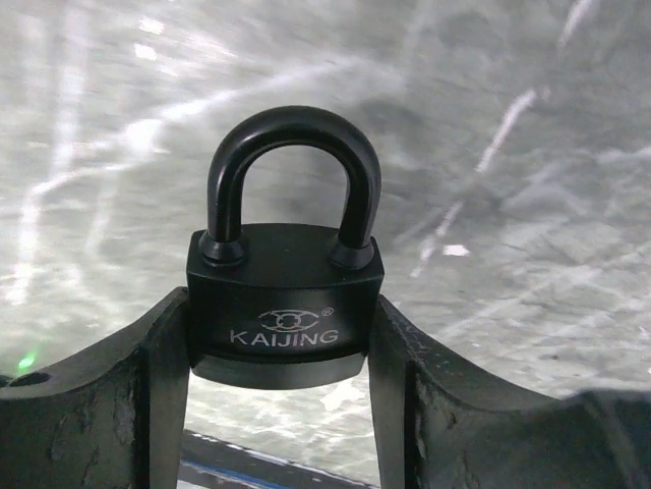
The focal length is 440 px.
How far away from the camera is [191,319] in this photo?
0.121m

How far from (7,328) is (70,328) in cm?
5.4

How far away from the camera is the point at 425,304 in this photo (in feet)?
0.626

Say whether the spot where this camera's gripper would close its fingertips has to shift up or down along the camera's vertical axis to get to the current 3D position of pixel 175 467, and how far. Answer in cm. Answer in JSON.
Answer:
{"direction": "down", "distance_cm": 3.9}

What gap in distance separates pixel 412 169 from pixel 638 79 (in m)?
0.063

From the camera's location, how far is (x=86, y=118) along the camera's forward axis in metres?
0.152

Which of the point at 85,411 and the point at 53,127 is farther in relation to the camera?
the point at 53,127

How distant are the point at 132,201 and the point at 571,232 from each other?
0.165 m

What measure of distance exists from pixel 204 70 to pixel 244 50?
0.015 m

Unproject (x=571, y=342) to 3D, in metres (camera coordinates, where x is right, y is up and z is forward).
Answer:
(0.105, -0.042, 0.192)

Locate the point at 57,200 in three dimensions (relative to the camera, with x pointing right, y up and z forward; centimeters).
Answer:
(-11.6, 1.9, 18.3)

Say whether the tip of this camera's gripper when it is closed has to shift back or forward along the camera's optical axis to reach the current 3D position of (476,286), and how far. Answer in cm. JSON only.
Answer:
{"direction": "forward", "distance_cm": 3.0}

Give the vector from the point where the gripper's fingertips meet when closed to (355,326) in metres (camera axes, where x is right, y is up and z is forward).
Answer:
(0.022, -0.005, -0.025)

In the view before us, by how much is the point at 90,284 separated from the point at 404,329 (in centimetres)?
18.4

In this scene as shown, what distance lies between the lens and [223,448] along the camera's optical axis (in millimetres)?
350

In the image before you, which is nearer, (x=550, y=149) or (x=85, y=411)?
(x=85, y=411)

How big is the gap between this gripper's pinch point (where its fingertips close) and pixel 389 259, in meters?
0.049

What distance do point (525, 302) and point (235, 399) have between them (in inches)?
7.57

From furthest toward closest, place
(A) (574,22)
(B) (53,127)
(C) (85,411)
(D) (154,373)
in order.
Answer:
(B) (53,127), (A) (574,22), (D) (154,373), (C) (85,411)

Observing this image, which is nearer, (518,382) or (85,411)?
(85,411)

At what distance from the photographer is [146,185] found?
169mm

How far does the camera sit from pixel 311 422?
0.950 feet

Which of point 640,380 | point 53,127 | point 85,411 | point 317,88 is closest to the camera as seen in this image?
point 85,411

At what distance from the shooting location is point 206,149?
153mm

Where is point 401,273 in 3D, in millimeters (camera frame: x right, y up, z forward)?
(31, -12, 180)

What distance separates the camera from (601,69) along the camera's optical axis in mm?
117

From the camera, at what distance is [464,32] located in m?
0.116
